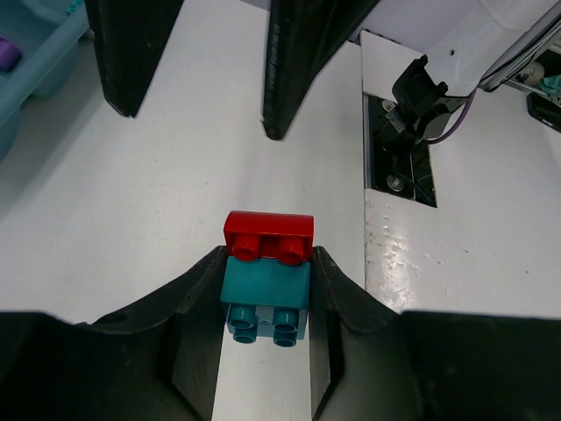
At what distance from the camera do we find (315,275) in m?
0.11

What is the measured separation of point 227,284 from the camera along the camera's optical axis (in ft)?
0.39

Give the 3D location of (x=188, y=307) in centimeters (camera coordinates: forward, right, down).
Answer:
(8.3, -2.2, 2.2)

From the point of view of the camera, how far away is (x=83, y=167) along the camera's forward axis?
388 mm

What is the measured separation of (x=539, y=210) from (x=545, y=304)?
18.5 cm

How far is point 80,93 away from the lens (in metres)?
0.43

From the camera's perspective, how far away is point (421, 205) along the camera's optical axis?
52.3 centimetres

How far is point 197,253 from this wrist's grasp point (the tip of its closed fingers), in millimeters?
250

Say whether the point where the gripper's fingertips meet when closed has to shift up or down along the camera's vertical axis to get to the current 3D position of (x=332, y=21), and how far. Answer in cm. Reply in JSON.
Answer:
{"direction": "up", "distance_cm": 8.2}

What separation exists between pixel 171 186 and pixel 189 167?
37 millimetres

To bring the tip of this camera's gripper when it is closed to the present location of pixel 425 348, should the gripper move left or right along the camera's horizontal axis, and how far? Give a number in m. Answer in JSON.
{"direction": "right", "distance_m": 0.021}

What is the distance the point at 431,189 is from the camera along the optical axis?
21.56 inches

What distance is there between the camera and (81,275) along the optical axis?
33.7 centimetres

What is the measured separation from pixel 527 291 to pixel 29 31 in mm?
768

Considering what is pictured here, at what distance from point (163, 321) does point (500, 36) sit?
450 millimetres

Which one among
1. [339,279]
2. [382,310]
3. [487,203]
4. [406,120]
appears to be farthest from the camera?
[487,203]

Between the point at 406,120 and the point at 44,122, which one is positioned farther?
the point at 406,120

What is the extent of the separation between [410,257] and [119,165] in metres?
0.40

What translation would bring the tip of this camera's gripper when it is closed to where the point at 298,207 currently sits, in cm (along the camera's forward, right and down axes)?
(30.4, 3.4, -2.8)

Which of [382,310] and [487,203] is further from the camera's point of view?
[487,203]

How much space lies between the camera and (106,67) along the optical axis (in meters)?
0.11

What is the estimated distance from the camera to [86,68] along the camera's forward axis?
17.72 inches

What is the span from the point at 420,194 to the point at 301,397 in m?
0.35

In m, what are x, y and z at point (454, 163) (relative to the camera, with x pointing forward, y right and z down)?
(0.595, 0.310, -0.091)

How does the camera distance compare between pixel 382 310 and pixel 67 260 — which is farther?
pixel 67 260

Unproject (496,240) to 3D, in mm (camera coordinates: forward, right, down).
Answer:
(540, 349, 40)

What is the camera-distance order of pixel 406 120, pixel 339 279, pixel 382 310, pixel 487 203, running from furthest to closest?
pixel 487 203 → pixel 406 120 → pixel 339 279 → pixel 382 310
